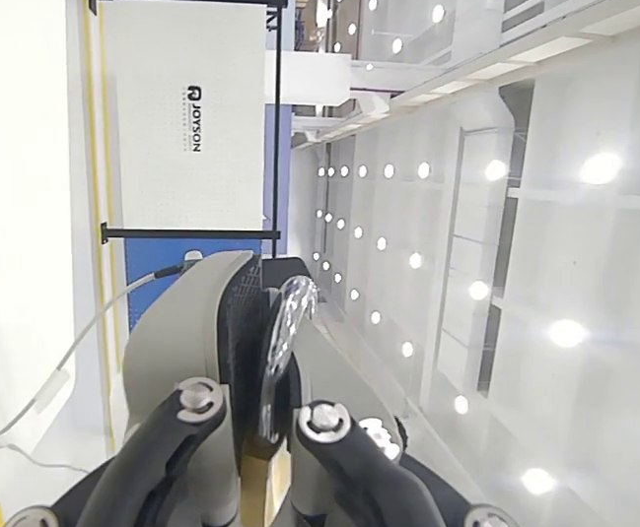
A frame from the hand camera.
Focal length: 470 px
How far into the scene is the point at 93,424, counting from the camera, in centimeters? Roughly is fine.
287 centimeters.

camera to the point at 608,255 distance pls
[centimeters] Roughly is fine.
642 centimeters.

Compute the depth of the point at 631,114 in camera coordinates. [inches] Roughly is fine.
246 inches.

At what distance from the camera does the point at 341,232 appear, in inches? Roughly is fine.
437 inches.

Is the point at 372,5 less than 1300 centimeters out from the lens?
Yes.

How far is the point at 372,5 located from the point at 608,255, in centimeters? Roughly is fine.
674 centimeters.

